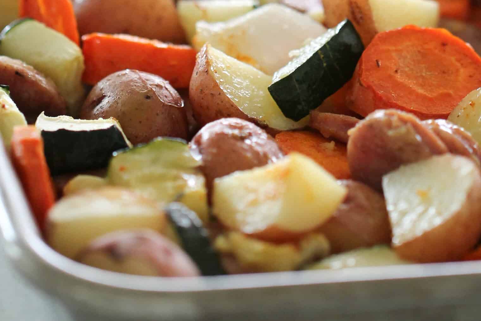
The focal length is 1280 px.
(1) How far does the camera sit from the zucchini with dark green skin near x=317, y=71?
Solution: about 330mm
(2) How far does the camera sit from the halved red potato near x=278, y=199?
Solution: about 287mm
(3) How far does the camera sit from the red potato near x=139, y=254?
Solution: about 266mm
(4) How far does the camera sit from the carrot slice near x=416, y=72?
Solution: about 337mm
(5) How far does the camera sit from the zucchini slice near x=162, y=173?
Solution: about 300mm
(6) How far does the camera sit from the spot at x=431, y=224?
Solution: about 283mm
